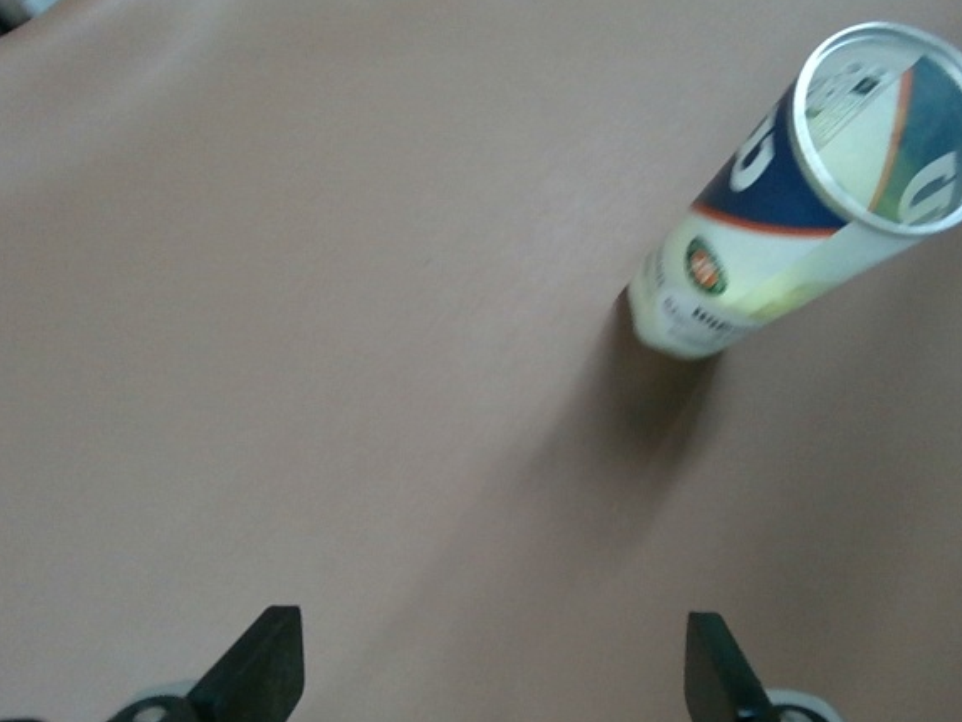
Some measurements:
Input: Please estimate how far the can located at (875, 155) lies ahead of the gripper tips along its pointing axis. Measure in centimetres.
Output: 12.2 centimetres
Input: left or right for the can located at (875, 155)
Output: Right
